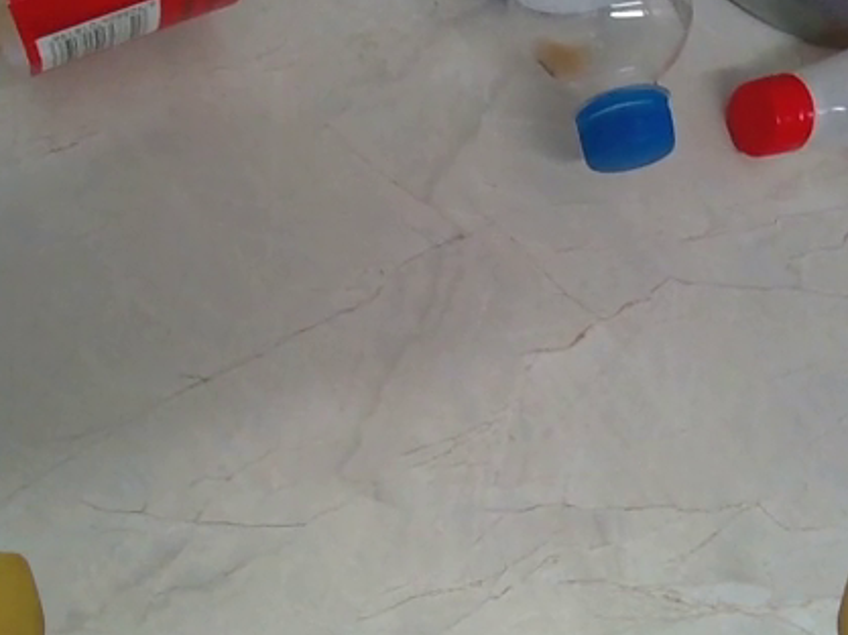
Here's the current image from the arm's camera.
On which side should I place a label so it stays clear of the blue cap located at [623, 125], right or left? -> Left.
If the left half of the photo were blacked out, could you still see the blue cap located at [623, 125]? -> Yes.
